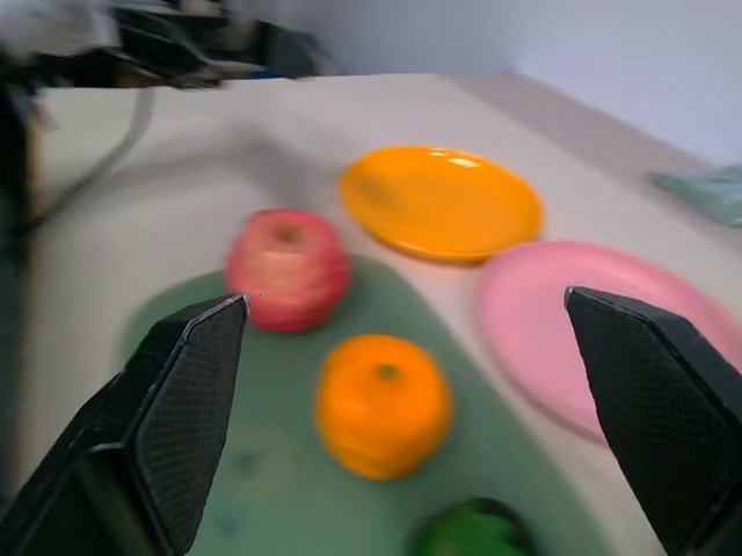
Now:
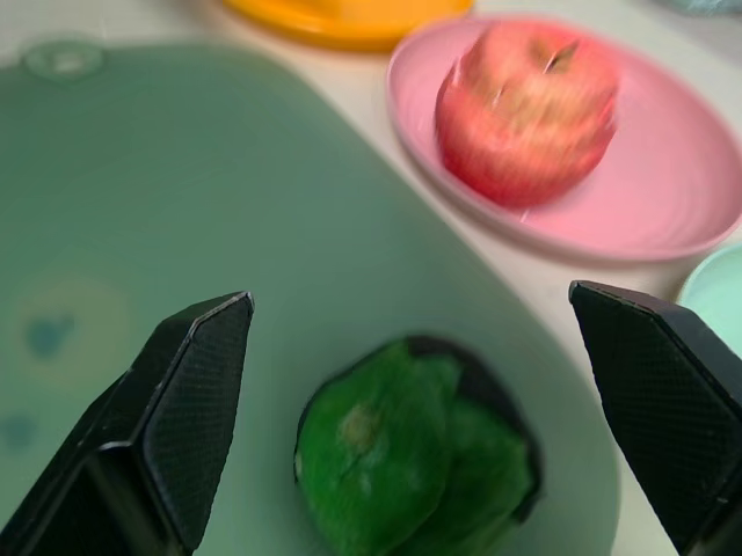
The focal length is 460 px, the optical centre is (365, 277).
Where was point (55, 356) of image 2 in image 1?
[249, 480]
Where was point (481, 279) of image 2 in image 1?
[539, 457]
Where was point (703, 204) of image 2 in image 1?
hidden
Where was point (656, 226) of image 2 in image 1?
hidden
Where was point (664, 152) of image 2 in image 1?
hidden
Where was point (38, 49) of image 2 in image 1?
hidden
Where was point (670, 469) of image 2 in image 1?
on the gripper
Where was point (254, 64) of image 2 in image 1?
[378, 271]
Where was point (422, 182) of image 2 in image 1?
[496, 373]
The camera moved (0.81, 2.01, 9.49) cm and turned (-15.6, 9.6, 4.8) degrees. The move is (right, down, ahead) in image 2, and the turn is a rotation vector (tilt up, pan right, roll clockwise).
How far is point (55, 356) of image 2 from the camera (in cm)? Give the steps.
Same point in image 1: (249, 480)
Lens distortion: small
Corrected for the turn = (249, 480) rotated by (15.6, -9.6, -4.8) degrees = (188, 362)
Parallax in x = 188 - 55 = 133 px
Pixels from centre = 188 - 365 = -177 px
Depth = (focal length * move right - pixels from centre * move ahead) / parallax = (460 * 0.81 - (-177) * 9.49) / 133 = (372.6 - (-1679.73)) / 133 = 2052.33 / 133 = 15.4 cm
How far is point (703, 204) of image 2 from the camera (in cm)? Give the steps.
Same point in image 1: hidden, so can't triangulate
Depth ~ 23.6 cm
